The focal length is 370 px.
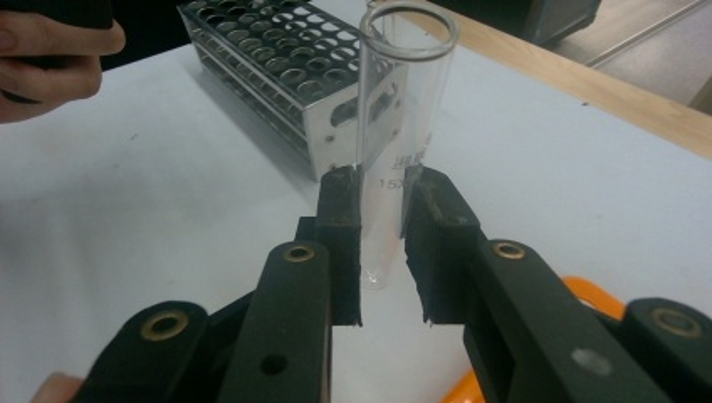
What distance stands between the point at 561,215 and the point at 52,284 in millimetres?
367

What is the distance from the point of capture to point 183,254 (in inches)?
10.36

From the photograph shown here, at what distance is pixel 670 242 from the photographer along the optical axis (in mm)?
250

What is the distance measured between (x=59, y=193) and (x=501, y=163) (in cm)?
37.5

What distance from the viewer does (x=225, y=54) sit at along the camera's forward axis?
34.2cm

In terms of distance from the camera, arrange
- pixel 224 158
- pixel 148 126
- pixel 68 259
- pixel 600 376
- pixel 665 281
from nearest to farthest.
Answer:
1. pixel 600 376
2. pixel 665 281
3. pixel 68 259
4. pixel 224 158
5. pixel 148 126

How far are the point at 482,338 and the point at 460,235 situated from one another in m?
0.021

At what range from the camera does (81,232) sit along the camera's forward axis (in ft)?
0.919

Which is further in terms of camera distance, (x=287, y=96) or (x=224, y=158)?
(x=224, y=158)

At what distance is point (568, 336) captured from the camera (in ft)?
0.170

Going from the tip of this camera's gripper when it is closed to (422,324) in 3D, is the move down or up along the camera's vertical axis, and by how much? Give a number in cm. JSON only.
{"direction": "down", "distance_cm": 6.9}

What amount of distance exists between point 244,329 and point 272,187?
25.5cm

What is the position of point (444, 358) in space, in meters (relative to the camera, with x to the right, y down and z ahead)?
(0.051, 0.090, 0.209)

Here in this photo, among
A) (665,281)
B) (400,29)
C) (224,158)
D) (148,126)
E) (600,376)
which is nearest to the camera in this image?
(600,376)

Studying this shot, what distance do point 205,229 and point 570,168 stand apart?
296 mm

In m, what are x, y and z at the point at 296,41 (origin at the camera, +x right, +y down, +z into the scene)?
(-0.050, -0.136, 0.309)

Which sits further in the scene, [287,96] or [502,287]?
[287,96]

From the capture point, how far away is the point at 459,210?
81 millimetres

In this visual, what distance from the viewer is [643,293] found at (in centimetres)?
22.8

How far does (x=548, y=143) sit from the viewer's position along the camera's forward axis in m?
0.321

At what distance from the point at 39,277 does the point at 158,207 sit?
3.51 inches

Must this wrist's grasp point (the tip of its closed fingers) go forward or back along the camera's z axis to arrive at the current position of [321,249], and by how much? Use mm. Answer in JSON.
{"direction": "back", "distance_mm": 38}

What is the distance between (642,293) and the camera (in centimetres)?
22.8

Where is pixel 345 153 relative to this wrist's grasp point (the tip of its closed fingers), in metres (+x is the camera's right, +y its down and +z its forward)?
(-0.017, -0.046, 0.189)

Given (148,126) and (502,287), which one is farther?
(148,126)

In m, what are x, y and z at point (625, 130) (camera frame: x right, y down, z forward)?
(0.244, -0.064, 0.327)

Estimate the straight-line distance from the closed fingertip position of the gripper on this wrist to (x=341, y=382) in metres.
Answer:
0.132
